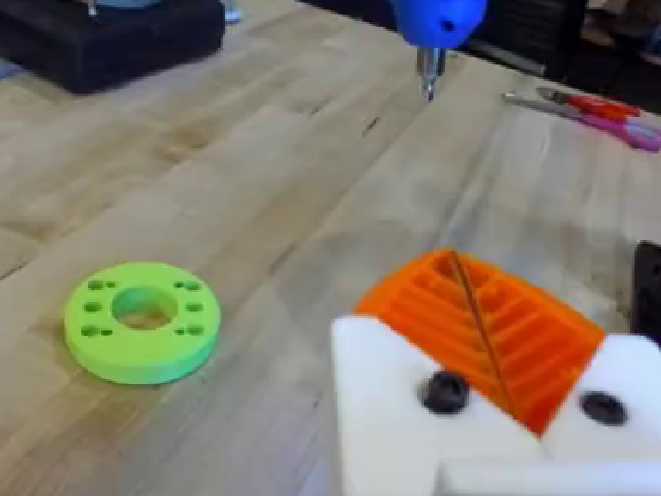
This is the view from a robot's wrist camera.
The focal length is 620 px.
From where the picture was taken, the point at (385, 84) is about 77.9 centimetres away.
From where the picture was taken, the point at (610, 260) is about 54.7 centimetres away.
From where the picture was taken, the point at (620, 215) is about 61.8 centimetres away.
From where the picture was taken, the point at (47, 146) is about 51.8 centimetres away.
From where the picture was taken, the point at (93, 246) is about 42.7 centimetres away.
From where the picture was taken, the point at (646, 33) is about 176.4 centimetres away.
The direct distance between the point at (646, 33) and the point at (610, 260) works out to 149.8 centimetres.
